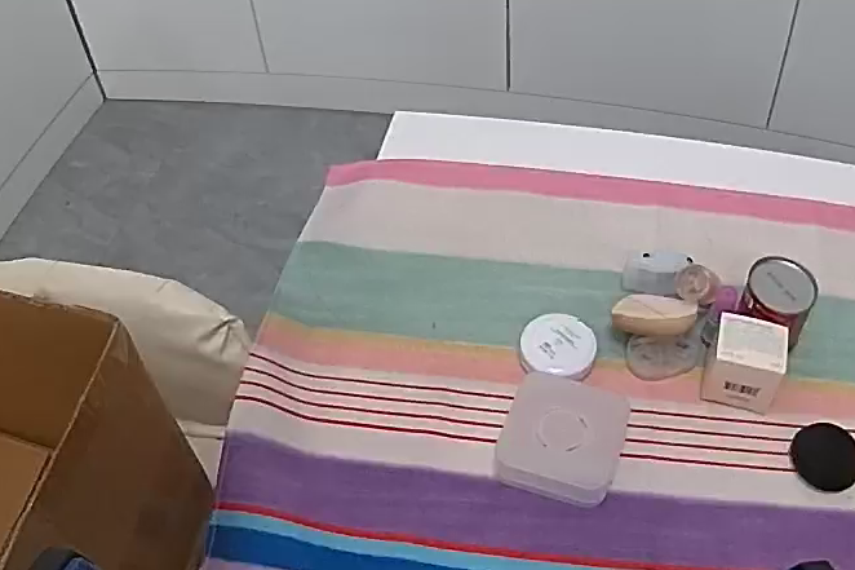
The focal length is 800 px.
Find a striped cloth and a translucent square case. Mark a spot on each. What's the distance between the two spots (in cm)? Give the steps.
Striped cloth: pixel (402, 540), depth ≈ 50.8 cm
Translucent square case: pixel (559, 440), depth ≈ 51.3 cm
Offset in the image plane ≈ 12.2 cm
Depth offset = 51.3 - 50.8 = 0.5 cm
Distance = sqrt(offset in the image plane^2 + depth offset^2) = sqrt(12.2^2 + 0.5^2) = 12.2 cm
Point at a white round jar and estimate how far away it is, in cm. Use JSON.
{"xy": [557, 343], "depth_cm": 57.5}
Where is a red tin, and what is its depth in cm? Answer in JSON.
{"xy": [779, 297], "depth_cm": 53.3}
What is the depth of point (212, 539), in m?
0.514
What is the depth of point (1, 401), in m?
0.552
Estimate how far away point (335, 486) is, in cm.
53.4
